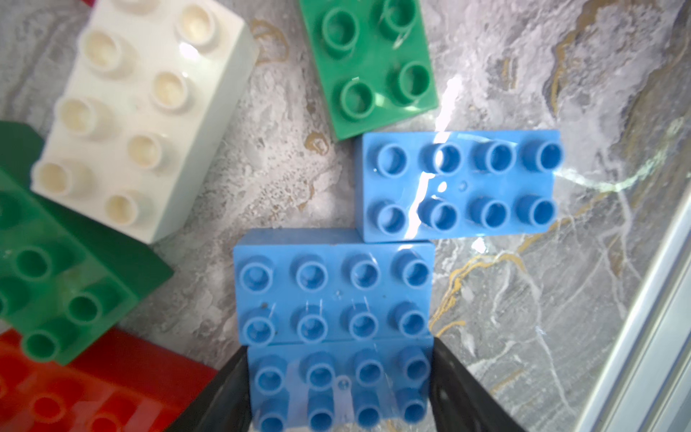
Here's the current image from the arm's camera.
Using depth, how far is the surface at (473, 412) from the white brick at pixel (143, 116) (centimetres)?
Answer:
11.1 cm.
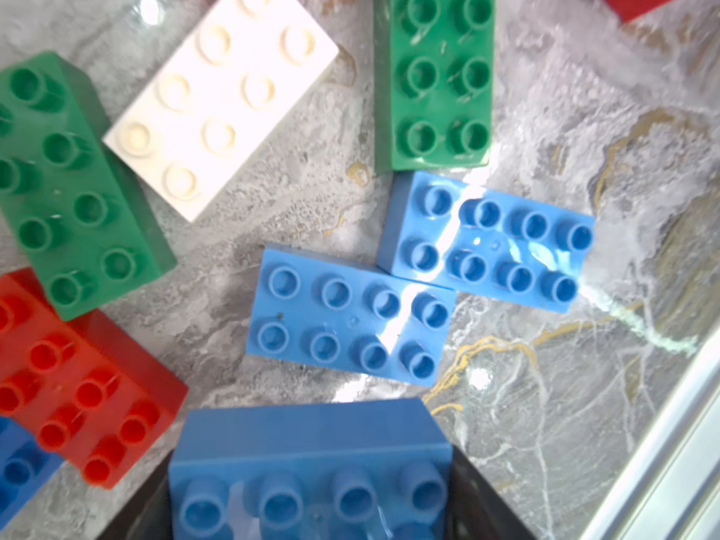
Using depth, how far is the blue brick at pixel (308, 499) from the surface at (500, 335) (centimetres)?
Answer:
9.9 cm.
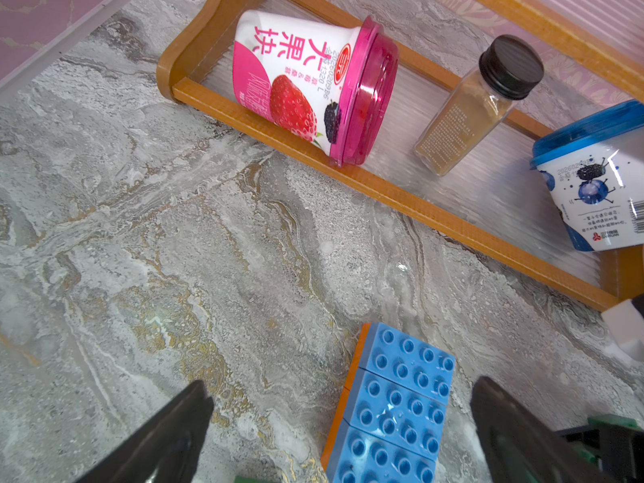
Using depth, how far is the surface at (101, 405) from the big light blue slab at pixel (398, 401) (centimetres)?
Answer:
19.2 cm.
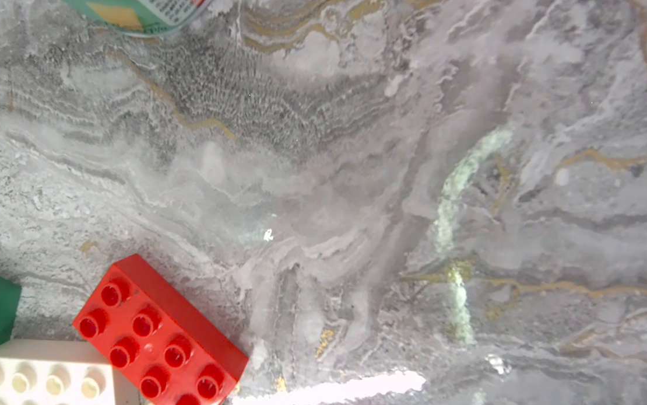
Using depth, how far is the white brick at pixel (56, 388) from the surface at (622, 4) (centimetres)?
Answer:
23.6 cm.
